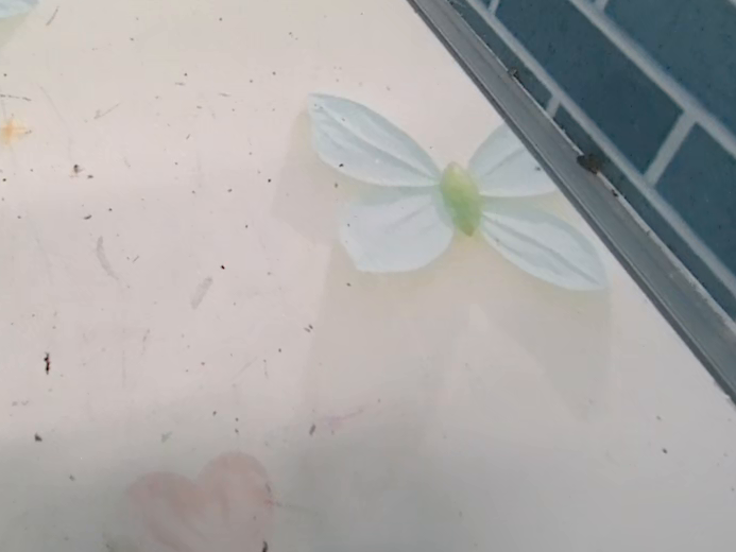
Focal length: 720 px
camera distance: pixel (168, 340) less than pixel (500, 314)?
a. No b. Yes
b
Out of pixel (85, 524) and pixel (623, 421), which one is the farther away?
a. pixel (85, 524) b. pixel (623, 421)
b
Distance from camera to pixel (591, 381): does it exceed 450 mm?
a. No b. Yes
a
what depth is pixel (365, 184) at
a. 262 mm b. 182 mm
a
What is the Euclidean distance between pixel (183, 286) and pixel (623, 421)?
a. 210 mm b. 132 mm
b
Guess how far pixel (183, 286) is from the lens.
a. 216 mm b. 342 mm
a
